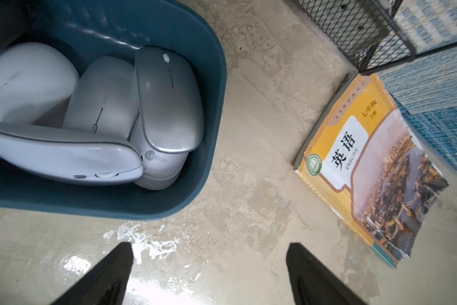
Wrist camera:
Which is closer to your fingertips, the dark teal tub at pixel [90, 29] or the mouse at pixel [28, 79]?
Pretty sure it's the mouse.

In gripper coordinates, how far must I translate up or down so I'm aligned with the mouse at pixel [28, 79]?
It's 2.9 inches up.

